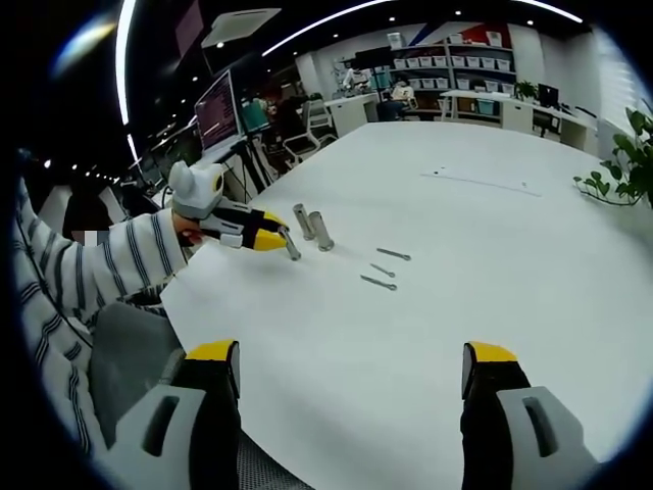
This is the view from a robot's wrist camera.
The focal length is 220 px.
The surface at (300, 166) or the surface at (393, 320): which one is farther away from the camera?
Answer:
the surface at (300, 166)
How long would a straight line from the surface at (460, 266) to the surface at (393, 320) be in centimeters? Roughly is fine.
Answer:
12 cm
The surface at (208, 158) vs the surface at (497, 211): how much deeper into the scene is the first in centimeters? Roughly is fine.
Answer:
25 cm
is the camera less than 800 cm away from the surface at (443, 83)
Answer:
yes
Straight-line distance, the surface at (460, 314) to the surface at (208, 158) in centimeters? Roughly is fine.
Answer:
76 cm
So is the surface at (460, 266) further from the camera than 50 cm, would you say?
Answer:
no
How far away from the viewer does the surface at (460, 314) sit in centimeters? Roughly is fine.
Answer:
21 cm
